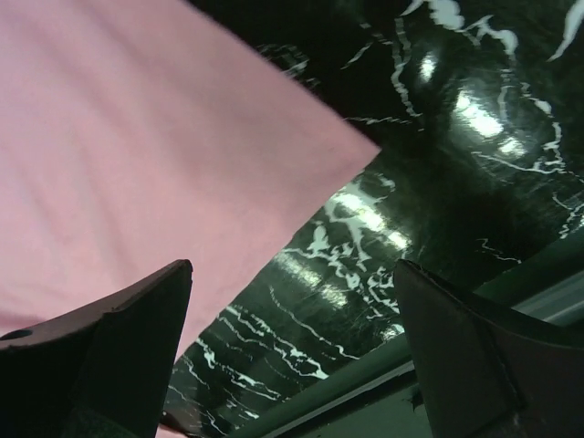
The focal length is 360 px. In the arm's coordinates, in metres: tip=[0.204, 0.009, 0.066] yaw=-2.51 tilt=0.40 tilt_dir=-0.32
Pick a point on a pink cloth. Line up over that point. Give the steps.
Pink cloth: pixel (157, 145)
Going straight down, the gripper lands at: (318, 203)
Offset right in the picture ≈ -0.094 m
Offset up in the picture ≈ 0.028 m
Picture right, in the arm's axes = (cos(yaw), sin(yaw)) = (cos(-2.51), sin(-2.51)) = (-0.807, -0.590)
Picture up, in the arm's axes = (-sin(yaw), cos(yaw)) = (0.590, -0.807)
Move = offset right · picture right + offset up · picture up = -0.094 · (-0.807, -0.590) + 0.028 · (0.590, -0.807) = (0.092, 0.033) m
New position = tip + move = (0.204, 0.009) + (0.092, 0.033) = (0.296, 0.042) m
Length of the move = √(0.092² + 0.033²) = 0.098 m
Lined up to begin with (within 0.02 m)? 0.098 ≥ 0.02, so no
